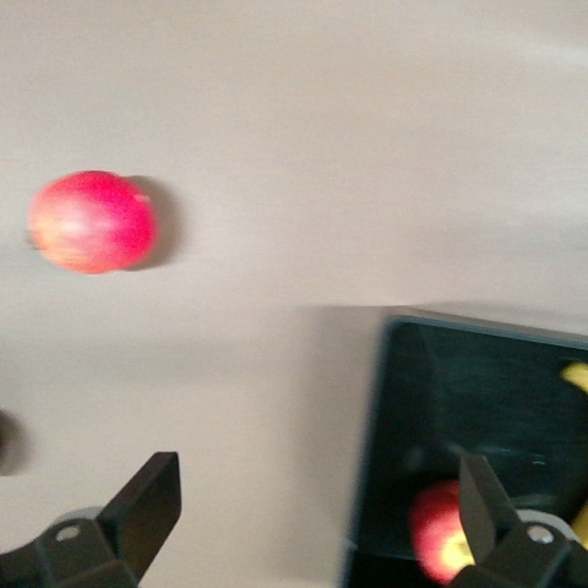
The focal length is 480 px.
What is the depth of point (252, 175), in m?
0.376
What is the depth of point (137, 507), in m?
0.121
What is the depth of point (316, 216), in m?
0.380
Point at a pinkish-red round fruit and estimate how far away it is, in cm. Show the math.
Pixel: (93, 226)
Edges: (93, 170), (93, 272)
Size in the image = 272 - 170 = 102 px
True size ≈ 7.1 cm
Distance = focal length × true size / size in the image = 480 × 7.1 / 102 = 33.4 cm
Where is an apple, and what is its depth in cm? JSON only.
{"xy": [439, 542], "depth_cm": 34.5}
